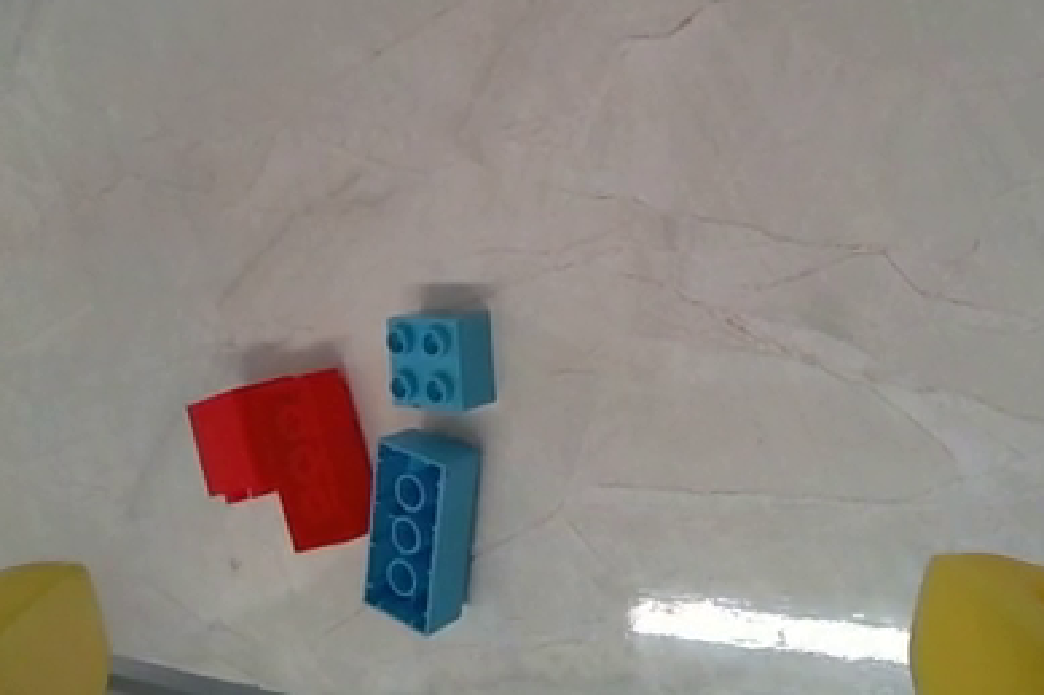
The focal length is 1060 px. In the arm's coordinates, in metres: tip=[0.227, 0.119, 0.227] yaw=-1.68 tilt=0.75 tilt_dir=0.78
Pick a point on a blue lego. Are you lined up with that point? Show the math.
Blue lego: at (425, 473)
Spot straight below the gripper: (998, 333)
Error right in the image ~ -0.183 m
Error up in the image ~ -0.058 m
Image right, in the arm's axes = (cos(yaw), sin(yaw)) = (cos(-1.68), sin(-1.68)) = (-0.109, -0.994)
Image up, in the arm's axes = (-sin(yaw), cos(yaw)) = (0.994, -0.109)
Move = error right * image right + error up * image up = -0.183 * (-0.109, -0.994) + (-0.058) * (0.994, -0.109) = (-0.038, 0.188) m
Goal = tip + move = (0.227, 0.119) + (-0.038, 0.188) = (0.189, 0.307) m
Distance to move = sqrt((-0.038)**2 + 0.188**2) = 0.192 m
Lined up (within 0.02 m)? 0.192 >= 0.02, so no
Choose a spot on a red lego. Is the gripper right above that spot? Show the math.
Red lego: at (280, 438)
Spot straight below the gripper: (998, 333)
Error right in the image ~ -0.252 m
Error up in the image ~ -0.054 m
Image right, in the arm's axes = (cos(yaw), sin(yaw)) = (cos(-1.68), sin(-1.68)) = (-0.109, -0.994)
Image up, in the arm's axes = (-sin(yaw), cos(yaw)) = (0.994, -0.109)
Move = error right * image right + error up * image up = -0.252 * (-0.109, -0.994) + (-0.054) * (0.994, -0.109) = (-0.026, 0.256) m
Goal = tip + move = (0.227, 0.119) + (-0.026, 0.256) = (0.201, 0.375) m
Distance to move = sqrt((-0.026)**2 + 0.256**2) = 0.257 m
Lined up (within 0.02 m)? 0.257 >= 0.02, so no
